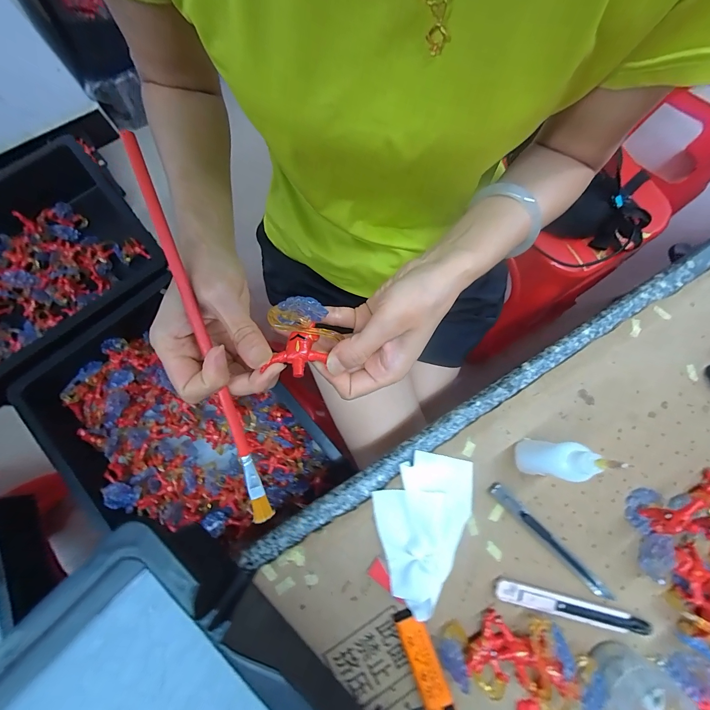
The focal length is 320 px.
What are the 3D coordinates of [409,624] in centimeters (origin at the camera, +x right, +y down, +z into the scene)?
(4.4, 21.7, 26.2)

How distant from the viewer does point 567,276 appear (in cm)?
64.4

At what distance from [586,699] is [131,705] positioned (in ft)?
1.164

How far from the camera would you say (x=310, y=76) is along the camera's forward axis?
0.195 metres

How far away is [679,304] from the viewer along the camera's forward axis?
345 millimetres

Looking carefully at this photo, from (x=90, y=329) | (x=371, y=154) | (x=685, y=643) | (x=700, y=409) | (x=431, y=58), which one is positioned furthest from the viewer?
(x=90, y=329)

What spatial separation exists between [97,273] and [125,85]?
101.8 centimetres

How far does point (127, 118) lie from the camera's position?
1.175 m

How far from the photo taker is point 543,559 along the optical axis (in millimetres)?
283

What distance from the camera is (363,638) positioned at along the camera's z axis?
0.273 meters

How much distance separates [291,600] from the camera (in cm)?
27.5

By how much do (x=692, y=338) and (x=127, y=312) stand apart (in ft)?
2.371

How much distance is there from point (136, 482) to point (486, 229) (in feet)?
1.845

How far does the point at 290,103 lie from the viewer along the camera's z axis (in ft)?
0.685

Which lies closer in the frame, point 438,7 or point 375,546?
point 438,7

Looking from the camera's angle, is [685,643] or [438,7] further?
[685,643]

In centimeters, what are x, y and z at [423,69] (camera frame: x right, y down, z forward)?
(4.1, -16.9, 19.3)

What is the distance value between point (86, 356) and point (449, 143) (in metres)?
0.580

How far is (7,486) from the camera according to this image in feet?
3.507

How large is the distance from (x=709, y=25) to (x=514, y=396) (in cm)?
26.4

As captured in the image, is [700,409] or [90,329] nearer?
[700,409]

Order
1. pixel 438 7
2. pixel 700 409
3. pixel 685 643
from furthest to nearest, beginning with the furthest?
pixel 700 409
pixel 685 643
pixel 438 7

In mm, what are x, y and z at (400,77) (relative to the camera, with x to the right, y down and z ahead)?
(27, -169, 197)
